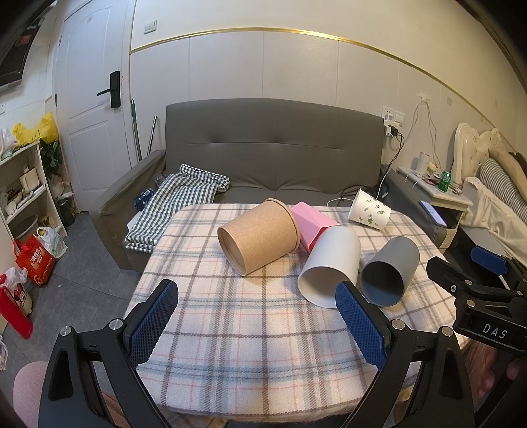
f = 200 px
A person facing the same way as the camera: which side of the leaf-print paper cup seen at (369, 213) is the brown paper cup seen at (260, 235) on for them, left or right?
1. left 2. right
1

Would the leaf-print paper cup seen at (369, 213) lead if the leaf-print paper cup seen at (369, 213) and the white cup seen at (332, 263) got reeled in toward the camera together?
1. no 2. yes
1

If the camera moved only as far as the leaf-print paper cup seen at (369, 213) is away, would it still fall short of the white cup seen at (332, 263)?
1. no 2. yes
1

To push the checked cloth seen at (178, 197) off the nearer of the photo's left and right edges, which side of it do I poke, right or left?
1. right 2. left
1

